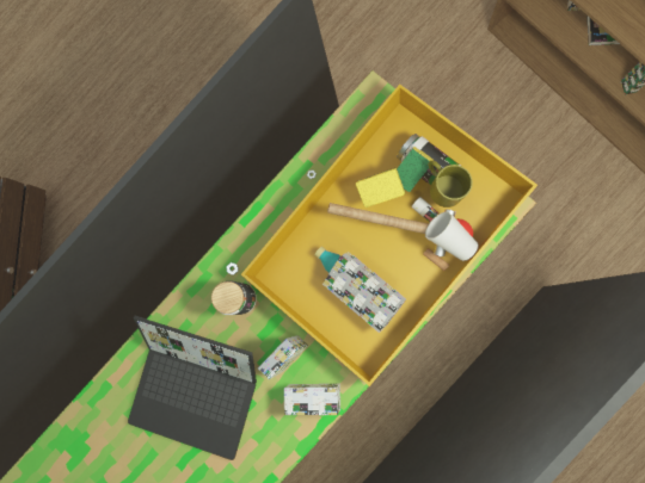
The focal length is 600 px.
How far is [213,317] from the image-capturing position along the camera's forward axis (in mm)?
1567

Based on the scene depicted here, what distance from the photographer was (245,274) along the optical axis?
57.04 inches

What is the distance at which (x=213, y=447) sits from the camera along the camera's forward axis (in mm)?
1518

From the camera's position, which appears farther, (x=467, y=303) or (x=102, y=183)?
(x=102, y=183)

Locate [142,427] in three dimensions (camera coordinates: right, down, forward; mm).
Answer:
(-466, 483, 1544)

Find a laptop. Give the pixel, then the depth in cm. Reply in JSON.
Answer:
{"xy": [194, 389], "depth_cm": 154.0}

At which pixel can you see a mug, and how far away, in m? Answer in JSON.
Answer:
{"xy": [449, 184], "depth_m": 1.448}

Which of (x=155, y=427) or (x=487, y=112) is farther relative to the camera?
(x=487, y=112)

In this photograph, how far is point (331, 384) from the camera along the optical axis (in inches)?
58.76

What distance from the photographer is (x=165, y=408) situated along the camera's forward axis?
1.543 meters

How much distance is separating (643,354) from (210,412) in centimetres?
99.0

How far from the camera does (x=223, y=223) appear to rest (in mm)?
2227

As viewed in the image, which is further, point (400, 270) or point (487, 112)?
point (487, 112)

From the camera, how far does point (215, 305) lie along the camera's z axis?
1.424 meters

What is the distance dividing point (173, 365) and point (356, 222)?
60.3 cm

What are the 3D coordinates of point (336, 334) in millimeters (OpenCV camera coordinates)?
(34, 235, 1524)

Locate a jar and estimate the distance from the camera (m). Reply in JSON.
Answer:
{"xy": [233, 298], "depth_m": 1.421}

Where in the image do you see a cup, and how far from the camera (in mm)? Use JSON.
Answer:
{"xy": [450, 236], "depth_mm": 1362}

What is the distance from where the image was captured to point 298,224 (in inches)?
61.46

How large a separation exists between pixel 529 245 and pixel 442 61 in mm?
813

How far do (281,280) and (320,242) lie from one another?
0.467ft
